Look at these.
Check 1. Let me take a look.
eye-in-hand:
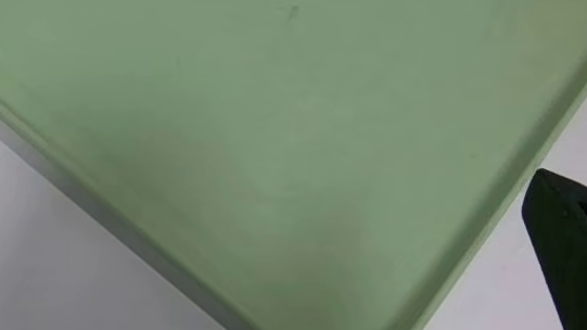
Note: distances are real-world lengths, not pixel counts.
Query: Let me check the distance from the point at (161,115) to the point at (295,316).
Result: 0.088 meters.
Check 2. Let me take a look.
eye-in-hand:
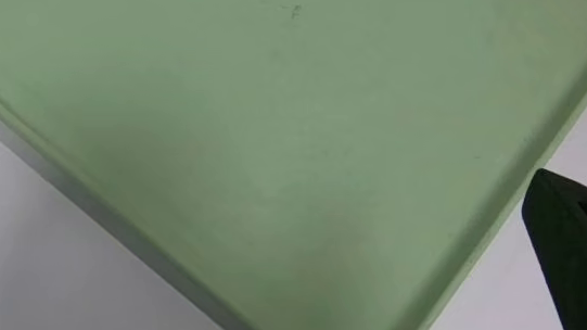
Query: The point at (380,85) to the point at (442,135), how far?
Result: 0.030 meters.
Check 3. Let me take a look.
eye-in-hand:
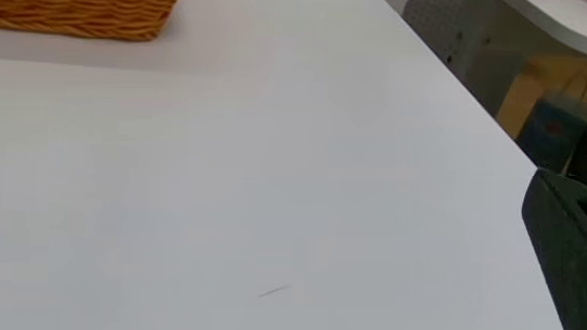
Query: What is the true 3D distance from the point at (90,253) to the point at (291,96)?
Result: 0.209 meters.
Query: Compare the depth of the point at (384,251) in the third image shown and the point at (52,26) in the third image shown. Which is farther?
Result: The point at (52,26) in the third image shown.
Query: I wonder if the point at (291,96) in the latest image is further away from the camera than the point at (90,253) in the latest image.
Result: Yes.
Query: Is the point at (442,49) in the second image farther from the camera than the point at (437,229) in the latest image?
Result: No.
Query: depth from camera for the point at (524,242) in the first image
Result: 0.269 meters.
